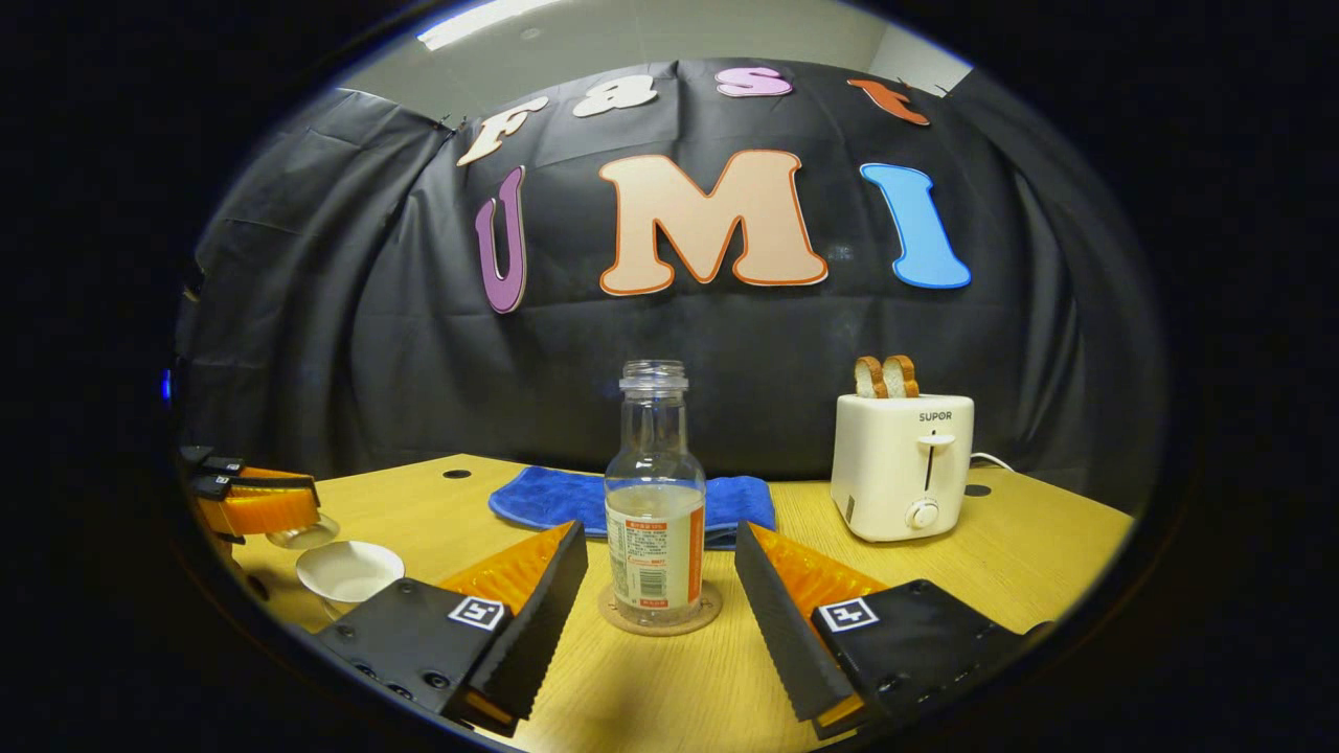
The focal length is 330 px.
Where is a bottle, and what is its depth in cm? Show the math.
Pixel: (653, 474)
Endpoints: (604, 496), (704, 490)
Size in the image = √((704 - 604)² + (496 - 490)²) = 100 px
Physical size ≈ 5.7 cm
Depth = focal length × physical size / size in the image = 330 × 5.7 / 100 = 18.8 cm
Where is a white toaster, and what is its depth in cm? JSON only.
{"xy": [904, 435], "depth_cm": 24.4}
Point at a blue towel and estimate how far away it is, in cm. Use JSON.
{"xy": [550, 498], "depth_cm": 38.0}
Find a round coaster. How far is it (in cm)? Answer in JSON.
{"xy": [708, 610], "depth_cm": 19.8}
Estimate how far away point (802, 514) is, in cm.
38.1
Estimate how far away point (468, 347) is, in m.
0.613
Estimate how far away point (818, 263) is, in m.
0.454
